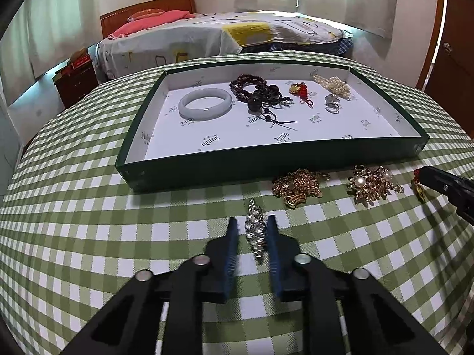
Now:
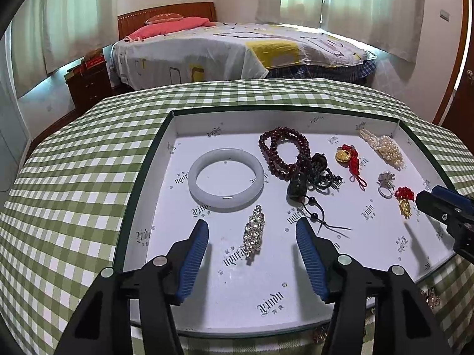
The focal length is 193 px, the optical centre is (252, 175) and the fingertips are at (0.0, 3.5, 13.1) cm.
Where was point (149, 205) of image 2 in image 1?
[150, 122]
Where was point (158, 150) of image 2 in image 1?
[156, 94]
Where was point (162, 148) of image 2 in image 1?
[158, 93]
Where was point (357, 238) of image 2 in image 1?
[304, 131]
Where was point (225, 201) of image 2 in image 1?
[204, 112]
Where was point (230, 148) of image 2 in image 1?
[208, 88]
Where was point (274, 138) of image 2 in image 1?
[241, 82]
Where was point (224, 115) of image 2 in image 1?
[204, 70]
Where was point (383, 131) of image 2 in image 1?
[335, 77]
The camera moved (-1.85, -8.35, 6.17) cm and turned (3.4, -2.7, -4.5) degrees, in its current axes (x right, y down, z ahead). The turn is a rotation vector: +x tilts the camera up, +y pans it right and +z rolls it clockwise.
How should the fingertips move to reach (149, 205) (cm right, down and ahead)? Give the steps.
In image 1: (150, 122)
Lens distortion: too large to triangulate
Estimated depth ~ 14.0 cm
Right of the camera ~ -8.5 cm
Down from the camera ~ 2.5 cm
From the fingertips = (right, down, depth) - fingertips = (-8.5, 2.5, 14.0) - (0.0, 3.5, 13.1) = (-8.5, -1.0, 0.9) cm
Between the fingers? no
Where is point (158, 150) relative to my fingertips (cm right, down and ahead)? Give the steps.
In image 1: (156, 94)
Lens distortion: too large to triangulate
Estimated depth ~ 16.9 cm
Right of the camera ~ -9.1 cm
Down from the camera ~ -2.4 cm
From the fingertips = (right, down, depth) - fingertips = (-9.1, -2.4, 16.9) - (0.0, 3.5, 13.1) = (-9.1, -5.9, 3.8) cm
Between the fingers? no
